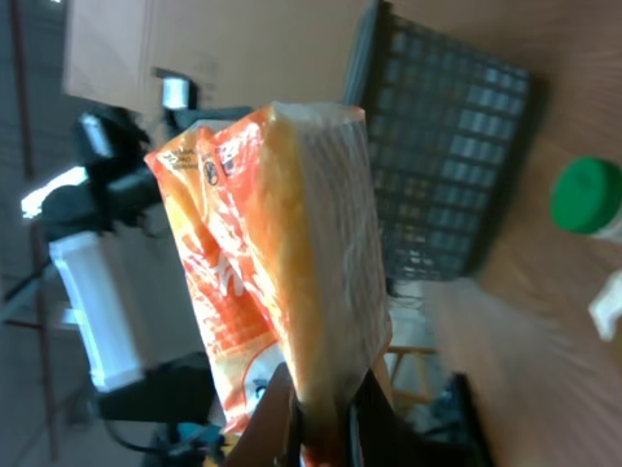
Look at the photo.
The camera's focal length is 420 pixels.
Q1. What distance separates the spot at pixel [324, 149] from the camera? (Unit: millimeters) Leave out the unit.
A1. 77

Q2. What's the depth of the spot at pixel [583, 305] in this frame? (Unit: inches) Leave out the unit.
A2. 16.7

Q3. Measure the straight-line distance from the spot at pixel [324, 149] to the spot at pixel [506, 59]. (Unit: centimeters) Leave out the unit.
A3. 81.7

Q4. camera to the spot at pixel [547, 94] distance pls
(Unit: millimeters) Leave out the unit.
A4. 584

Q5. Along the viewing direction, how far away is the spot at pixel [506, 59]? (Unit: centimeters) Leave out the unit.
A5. 74.6

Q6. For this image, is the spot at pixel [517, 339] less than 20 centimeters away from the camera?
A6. No.

